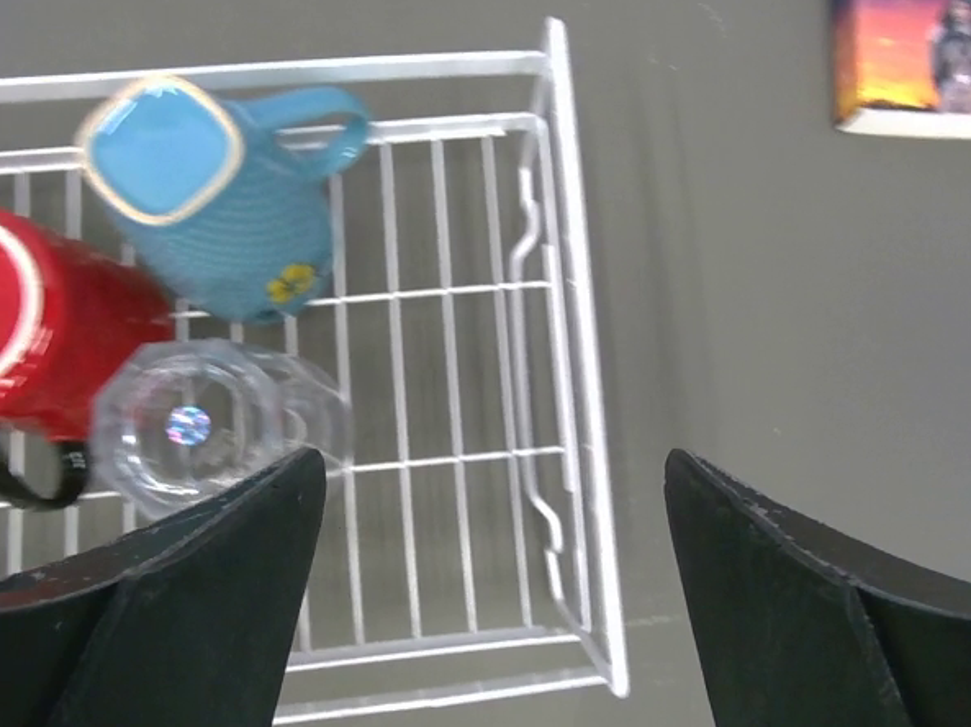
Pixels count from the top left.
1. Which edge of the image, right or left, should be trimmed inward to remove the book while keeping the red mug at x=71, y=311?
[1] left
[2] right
2
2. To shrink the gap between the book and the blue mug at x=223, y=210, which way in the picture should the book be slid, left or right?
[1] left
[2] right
1
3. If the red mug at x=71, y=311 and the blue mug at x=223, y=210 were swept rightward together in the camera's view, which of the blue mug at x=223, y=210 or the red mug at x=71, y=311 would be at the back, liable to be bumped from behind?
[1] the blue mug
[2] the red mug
2
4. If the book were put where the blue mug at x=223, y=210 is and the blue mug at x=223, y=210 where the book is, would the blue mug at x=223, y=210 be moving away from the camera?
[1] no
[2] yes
2
